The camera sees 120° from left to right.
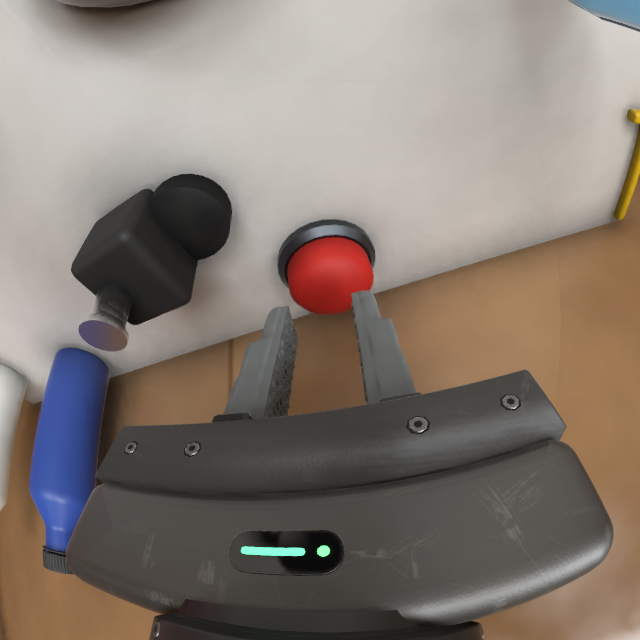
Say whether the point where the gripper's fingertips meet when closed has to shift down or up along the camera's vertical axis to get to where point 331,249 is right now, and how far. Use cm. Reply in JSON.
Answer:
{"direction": "up", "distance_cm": 3.7}

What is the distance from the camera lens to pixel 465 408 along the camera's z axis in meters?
0.056

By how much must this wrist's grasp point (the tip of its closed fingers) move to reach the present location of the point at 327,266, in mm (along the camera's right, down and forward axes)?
(2, -27, 11)

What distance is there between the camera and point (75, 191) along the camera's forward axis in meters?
0.122

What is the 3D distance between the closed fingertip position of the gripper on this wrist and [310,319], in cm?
8.7

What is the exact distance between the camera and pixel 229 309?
0.224 metres

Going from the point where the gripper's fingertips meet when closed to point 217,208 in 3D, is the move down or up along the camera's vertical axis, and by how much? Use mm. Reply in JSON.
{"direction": "up", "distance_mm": 53}

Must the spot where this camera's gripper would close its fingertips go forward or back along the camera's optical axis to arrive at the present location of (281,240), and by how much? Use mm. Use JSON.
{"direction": "forward", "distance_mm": 28}

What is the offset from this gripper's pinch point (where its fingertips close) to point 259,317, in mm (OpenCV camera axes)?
(-49, 0, 84)

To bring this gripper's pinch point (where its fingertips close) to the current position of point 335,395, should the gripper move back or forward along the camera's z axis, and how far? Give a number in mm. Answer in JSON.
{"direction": "forward", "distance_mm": 46}

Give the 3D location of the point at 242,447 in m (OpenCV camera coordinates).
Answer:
(-0.017, 0.028, 0.061)

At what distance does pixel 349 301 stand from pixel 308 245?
0.041 meters

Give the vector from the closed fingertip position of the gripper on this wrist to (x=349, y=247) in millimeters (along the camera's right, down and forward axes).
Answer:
(15, -39, 17)

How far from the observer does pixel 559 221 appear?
189 mm

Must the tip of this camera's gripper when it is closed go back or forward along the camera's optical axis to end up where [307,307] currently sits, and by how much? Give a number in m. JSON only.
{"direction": "forward", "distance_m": 0.034}

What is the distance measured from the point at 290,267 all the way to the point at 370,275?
4.7 cm

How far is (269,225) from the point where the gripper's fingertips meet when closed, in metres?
0.064

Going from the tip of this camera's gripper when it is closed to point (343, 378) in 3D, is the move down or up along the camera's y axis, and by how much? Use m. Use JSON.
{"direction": "down", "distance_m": 0.041}

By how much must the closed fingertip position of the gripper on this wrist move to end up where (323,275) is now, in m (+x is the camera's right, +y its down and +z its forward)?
(0.000, -0.022, 0.013)

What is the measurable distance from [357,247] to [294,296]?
47 millimetres
